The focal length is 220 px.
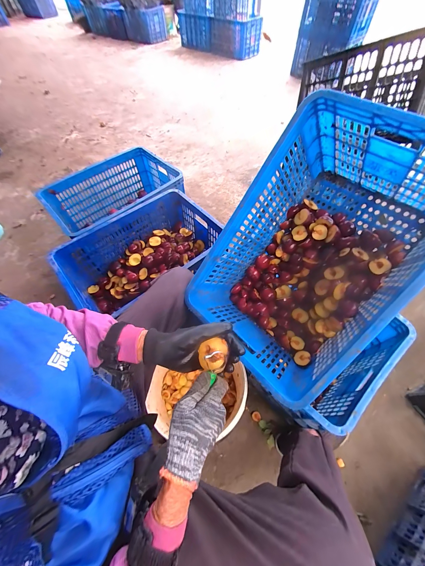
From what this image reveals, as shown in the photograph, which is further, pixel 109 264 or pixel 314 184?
pixel 109 264

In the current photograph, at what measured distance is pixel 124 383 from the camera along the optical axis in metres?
0.368

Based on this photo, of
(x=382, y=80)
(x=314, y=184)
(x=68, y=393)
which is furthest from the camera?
(x=382, y=80)

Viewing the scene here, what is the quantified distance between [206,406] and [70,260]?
2.545 ft

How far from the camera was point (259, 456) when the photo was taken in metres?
0.682

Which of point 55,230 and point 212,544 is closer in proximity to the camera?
point 212,544

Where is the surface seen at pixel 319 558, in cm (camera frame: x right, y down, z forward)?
(13.6, 35.0, 27.9)

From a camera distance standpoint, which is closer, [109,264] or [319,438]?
[319,438]

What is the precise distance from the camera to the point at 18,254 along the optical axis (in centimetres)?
114.5

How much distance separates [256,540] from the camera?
305mm

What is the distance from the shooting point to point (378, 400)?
0.795 metres

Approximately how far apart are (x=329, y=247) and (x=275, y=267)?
0.552 feet

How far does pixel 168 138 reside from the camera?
5.920 ft

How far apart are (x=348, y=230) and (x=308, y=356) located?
37.1 cm

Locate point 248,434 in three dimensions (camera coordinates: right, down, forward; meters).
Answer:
(0.118, 0.500, 0.726)

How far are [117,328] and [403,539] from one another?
0.890 metres

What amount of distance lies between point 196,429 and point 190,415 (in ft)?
0.058

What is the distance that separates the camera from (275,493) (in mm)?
383

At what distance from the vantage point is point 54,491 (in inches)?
11.02

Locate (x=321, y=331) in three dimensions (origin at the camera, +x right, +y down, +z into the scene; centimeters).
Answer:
(30.7, 13.5, 61.7)

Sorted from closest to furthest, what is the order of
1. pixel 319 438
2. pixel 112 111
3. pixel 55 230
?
pixel 319 438, pixel 55 230, pixel 112 111

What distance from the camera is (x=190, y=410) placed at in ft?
0.988

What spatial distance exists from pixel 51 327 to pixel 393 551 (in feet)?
3.136
